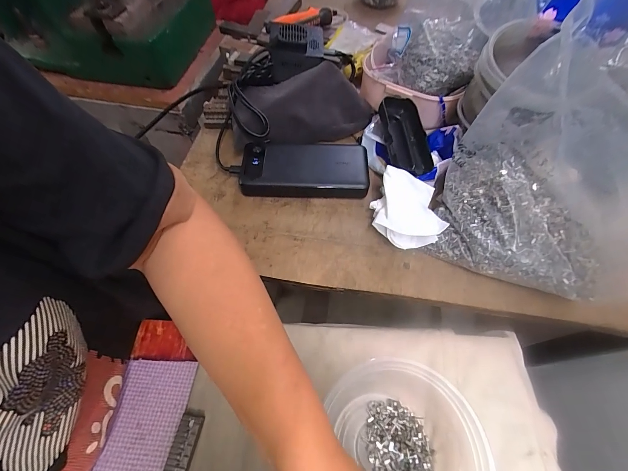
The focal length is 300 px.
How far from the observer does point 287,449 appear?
149 millimetres

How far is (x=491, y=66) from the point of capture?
0.328 meters

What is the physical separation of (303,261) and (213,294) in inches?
5.66

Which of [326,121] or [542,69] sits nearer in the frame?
[542,69]

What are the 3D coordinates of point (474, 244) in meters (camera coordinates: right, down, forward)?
(0.162, 0.009, 0.300)

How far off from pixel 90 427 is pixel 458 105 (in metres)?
0.506

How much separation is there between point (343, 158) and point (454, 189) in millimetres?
133

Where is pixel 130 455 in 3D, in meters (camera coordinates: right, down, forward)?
(-0.159, 0.190, 0.257)

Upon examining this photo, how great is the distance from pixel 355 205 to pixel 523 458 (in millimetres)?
293

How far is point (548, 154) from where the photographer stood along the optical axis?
0.295m

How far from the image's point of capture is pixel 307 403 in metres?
0.162

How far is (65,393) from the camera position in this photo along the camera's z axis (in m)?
0.200

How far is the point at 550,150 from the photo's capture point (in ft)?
0.958

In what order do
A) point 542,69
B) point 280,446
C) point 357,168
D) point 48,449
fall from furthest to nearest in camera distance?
point 357,168 → point 542,69 → point 48,449 → point 280,446

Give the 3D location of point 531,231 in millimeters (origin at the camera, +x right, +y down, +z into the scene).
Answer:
(208, -4, 284)

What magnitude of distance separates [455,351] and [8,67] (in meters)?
0.392

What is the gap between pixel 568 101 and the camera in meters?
0.263

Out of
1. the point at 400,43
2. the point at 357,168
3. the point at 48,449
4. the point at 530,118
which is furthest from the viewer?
the point at 400,43

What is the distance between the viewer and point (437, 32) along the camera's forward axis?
0.373m

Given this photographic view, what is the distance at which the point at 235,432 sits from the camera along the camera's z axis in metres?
0.263

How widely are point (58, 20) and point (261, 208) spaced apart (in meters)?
0.474
